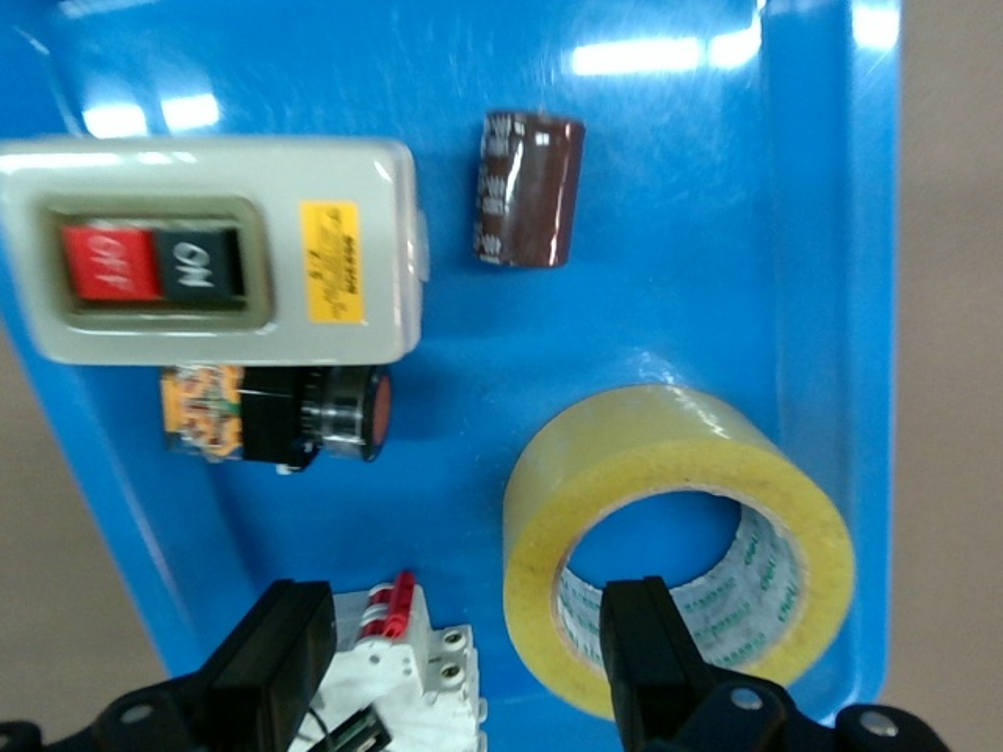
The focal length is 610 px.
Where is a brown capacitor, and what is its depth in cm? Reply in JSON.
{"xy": [530, 149], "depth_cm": 16.9}
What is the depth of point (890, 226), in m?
0.175
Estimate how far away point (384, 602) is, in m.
0.233
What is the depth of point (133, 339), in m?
0.154
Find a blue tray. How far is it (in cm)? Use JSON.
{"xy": [729, 274], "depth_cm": 20.7}
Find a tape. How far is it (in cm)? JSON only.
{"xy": [768, 610], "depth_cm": 21.1}
